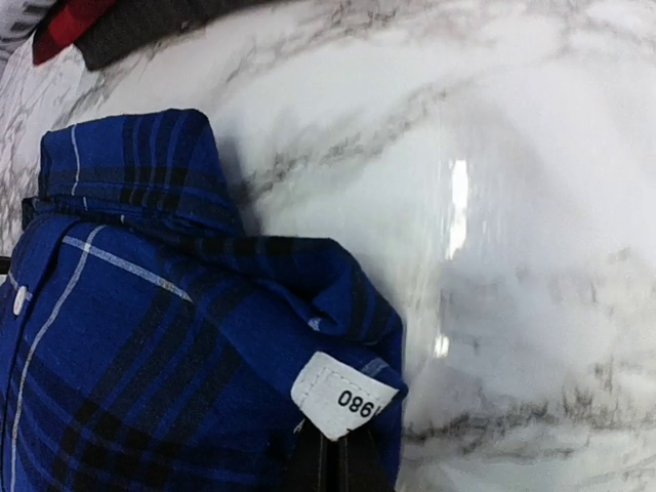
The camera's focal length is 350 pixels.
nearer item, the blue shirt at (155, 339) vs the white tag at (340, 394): The white tag
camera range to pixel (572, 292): 80 millimeters
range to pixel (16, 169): 266 millimeters
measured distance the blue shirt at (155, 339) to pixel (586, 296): 128 millimeters
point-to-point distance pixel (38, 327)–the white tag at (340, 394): 110 millimeters
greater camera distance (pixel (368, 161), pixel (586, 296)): Pixel (368, 161)
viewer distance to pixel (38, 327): 98 millimeters
